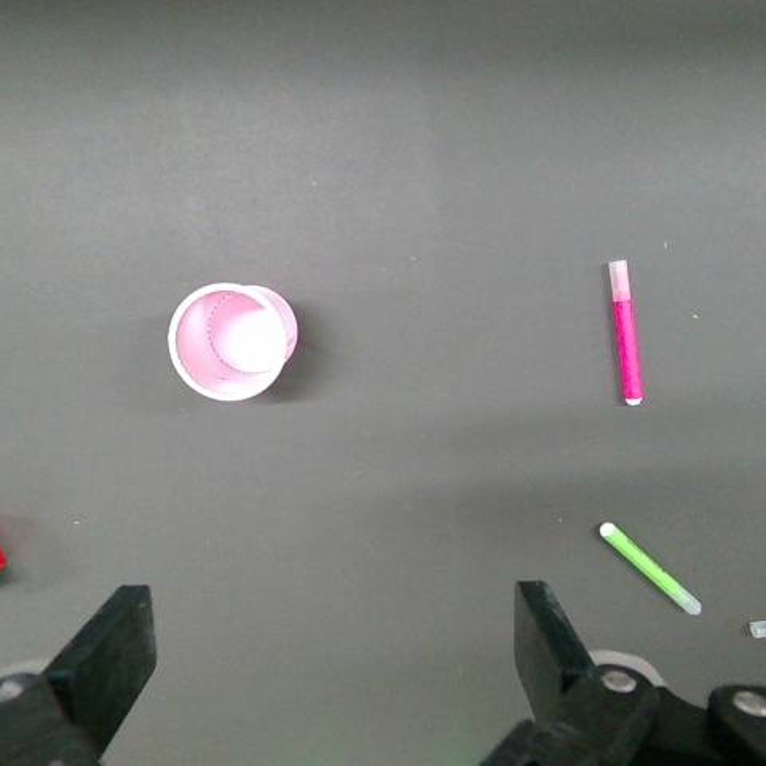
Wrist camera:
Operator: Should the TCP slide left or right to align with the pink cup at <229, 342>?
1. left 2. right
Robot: 1. left
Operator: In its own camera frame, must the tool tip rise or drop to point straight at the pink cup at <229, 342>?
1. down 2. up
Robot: 2. up
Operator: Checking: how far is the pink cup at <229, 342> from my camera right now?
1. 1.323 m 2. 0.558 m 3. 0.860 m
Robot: 2. 0.558 m
